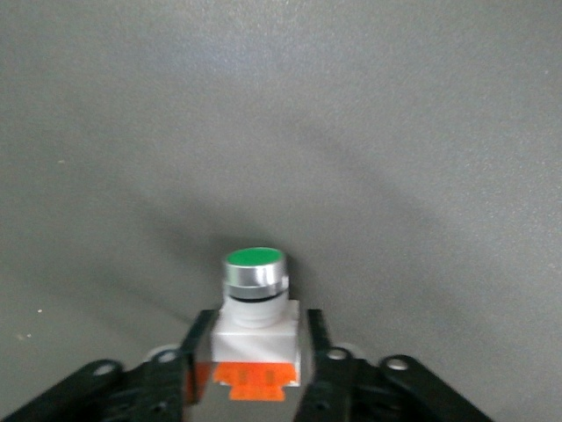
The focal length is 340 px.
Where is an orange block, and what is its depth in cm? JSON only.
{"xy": [255, 381], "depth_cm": 14.5}
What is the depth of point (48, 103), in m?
0.151
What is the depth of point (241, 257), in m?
0.147
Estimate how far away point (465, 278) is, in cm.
15.9
